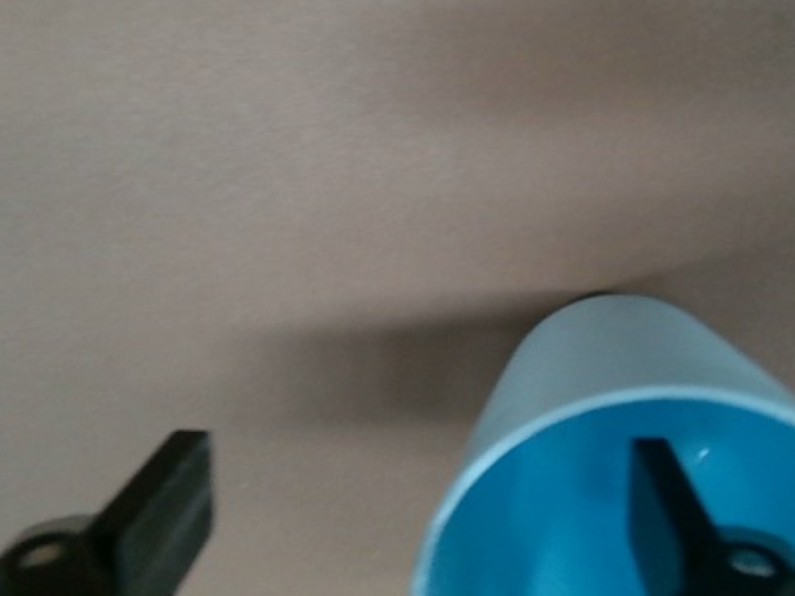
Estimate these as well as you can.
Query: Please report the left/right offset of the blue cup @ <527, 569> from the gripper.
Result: 2.3 cm to the right
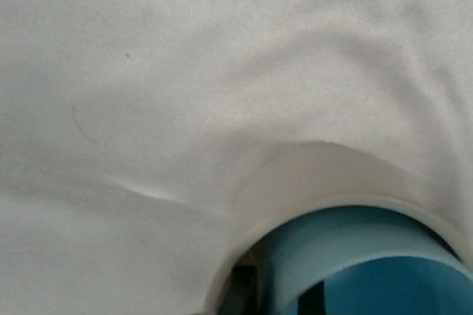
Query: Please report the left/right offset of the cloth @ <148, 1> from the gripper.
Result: 6.0 cm to the left
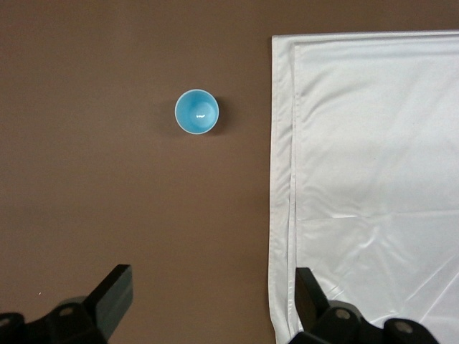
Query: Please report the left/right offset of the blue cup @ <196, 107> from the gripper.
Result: 6.0 cm to the left
